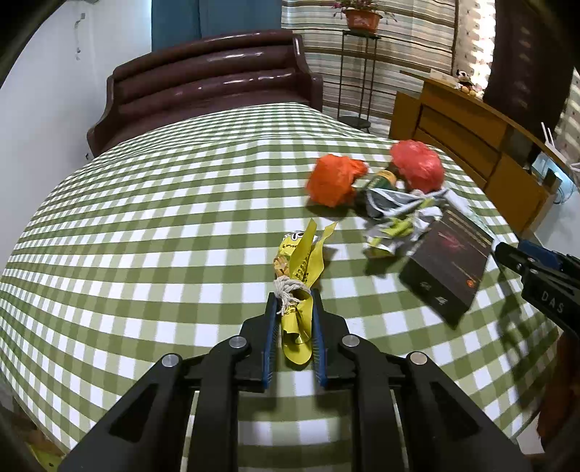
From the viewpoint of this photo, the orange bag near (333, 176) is 6.4 inches away.
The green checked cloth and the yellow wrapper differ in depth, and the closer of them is the yellow wrapper.
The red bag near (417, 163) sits 7.1 inches from the camera.
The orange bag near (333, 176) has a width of 1.3 inches.
